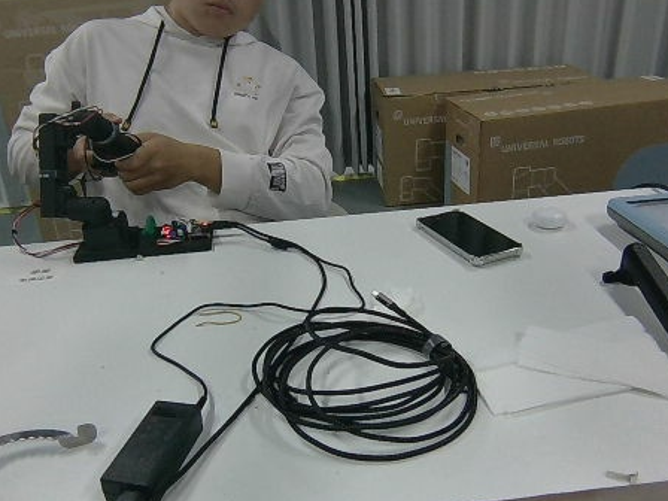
I'm checking: the spot at pixel (263, 64) further than 1.8 m from the camera?
a) Yes b) No
b

Determine whether the spot at pixel (206, 175) or the spot at pixel (464, 64) is closer to the camera.
a) the spot at pixel (464, 64) b) the spot at pixel (206, 175)
b

How far is the spot at pixel (212, 96) from where the picture was taken?
a) 1.33 m b) 0.65 m
a

From the camera's point of view, is the spot at pixel (137, 124) more than 0.7 m away?
a) No b) Yes
b

how far the spot at pixel (206, 175) from the spot at pixel (263, 64)
a) 0.15 m b) 0.29 m c) 0.07 m
b

i need the depth for the spot at pixel (276, 66)
a) 2.06 m b) 1.39 m
b

Report the depth value at the spot at pixel (191, 215).
a) 0.87 m b) 0.59 m c) 1.87 m d) 1.27 m
d

